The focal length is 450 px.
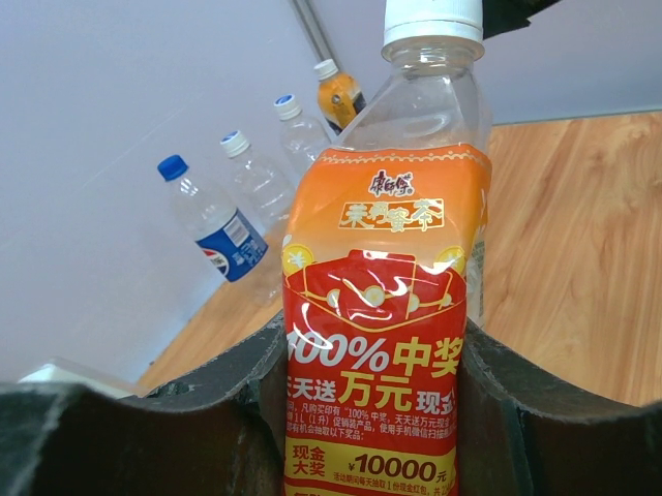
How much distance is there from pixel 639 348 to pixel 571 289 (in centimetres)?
8.9

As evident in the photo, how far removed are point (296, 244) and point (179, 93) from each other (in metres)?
0.69

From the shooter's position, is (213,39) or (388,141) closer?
(388,141)

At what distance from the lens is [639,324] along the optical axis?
0.37 m

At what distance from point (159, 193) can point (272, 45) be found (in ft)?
1.15

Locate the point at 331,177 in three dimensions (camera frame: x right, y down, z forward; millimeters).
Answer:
(0, -17, 108)

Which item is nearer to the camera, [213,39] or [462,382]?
[462,382]

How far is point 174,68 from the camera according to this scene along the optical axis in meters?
0.70

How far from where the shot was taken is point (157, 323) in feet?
2.30

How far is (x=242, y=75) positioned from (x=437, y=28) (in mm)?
732

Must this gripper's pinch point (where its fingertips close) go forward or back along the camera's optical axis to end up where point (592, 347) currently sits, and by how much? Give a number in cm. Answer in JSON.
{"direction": "forward", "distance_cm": 22.7}

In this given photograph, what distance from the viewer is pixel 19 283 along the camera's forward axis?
22.65 inches

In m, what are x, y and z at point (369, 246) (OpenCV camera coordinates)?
(0.009, 0.000, 0.098)

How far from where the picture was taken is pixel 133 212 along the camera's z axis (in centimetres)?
66.9

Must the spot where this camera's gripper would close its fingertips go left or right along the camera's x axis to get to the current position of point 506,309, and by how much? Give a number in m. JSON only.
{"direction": "right", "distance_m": 0.168}

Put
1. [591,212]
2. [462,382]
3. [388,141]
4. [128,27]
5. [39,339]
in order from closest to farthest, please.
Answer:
1. [462,382]
2. [388,141]
3. [591,212]
4. [39,339]
5. [128,27]

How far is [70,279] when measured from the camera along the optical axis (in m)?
0.61

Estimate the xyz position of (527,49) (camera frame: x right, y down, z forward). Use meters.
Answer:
(0.316, -0.321, 0.690)

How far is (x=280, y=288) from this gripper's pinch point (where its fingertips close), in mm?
512

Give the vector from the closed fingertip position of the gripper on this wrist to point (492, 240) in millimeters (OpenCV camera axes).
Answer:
(185, -28, 384)

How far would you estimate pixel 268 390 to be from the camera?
81mm

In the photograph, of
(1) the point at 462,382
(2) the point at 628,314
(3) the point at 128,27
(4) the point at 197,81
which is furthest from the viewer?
(4) the point at 197,81

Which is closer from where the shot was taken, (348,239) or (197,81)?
(348,239)

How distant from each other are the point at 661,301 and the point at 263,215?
471 millimetres

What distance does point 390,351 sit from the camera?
9.2cm

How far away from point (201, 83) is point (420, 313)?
73.5 cm

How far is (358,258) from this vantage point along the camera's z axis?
0.321ft
